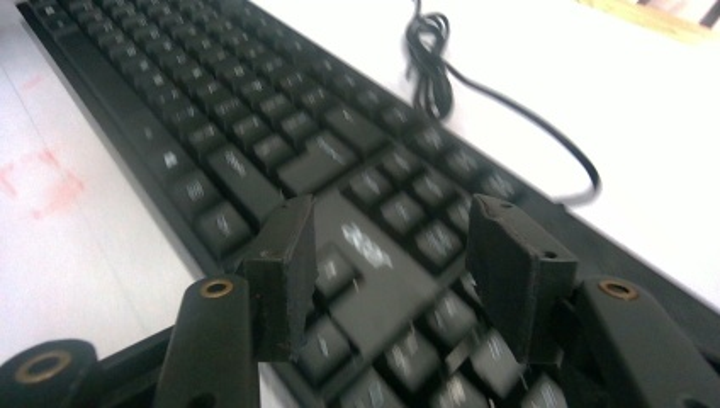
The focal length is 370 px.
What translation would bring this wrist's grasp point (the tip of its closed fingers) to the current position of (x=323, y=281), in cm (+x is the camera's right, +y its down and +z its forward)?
(-2.2, 2.2, 2.1)

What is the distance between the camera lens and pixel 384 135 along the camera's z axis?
0.176 m

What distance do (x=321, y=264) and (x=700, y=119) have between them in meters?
0.251

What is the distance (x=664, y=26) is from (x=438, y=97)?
0.242 metres

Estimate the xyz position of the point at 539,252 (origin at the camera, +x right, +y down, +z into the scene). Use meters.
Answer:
(0.035, 0.009, 0.071)

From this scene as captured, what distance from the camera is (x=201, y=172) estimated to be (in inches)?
6.41

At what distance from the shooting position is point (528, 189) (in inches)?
6.25

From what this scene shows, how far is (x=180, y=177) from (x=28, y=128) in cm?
12.2

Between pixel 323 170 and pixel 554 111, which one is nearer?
pixel 323 170

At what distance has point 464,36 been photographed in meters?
0.278

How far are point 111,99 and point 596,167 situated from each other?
26.3 cm

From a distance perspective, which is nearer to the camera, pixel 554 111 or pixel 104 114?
pixel 104 114

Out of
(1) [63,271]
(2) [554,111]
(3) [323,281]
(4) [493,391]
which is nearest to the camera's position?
(4) [493,391]

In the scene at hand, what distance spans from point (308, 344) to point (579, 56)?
10.85 inches

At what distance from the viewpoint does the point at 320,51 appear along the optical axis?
0.222m

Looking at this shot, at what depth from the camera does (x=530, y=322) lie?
0.238 ft

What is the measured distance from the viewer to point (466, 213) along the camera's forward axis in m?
0.150

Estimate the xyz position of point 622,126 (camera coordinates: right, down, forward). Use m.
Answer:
(0.157, -0.046, 0.219)

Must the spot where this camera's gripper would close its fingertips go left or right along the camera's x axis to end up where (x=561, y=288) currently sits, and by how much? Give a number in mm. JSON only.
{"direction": "right", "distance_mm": 30}

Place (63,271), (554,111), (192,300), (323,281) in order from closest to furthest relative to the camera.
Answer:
1. (192,300)
2. (323,281)
3. (63,271)
4. (554,111)

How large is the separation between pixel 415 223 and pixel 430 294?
29mm

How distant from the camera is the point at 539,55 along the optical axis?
0.266m

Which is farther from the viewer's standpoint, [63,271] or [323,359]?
[63,271]

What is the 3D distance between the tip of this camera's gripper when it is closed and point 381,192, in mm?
44

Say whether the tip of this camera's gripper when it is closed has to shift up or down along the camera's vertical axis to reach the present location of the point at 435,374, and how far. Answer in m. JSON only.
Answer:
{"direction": "down", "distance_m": 0.047}

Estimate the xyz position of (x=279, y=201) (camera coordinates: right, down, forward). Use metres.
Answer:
(-0.033, -0.001, 0.154)

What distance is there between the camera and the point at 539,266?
6.9 centimetres
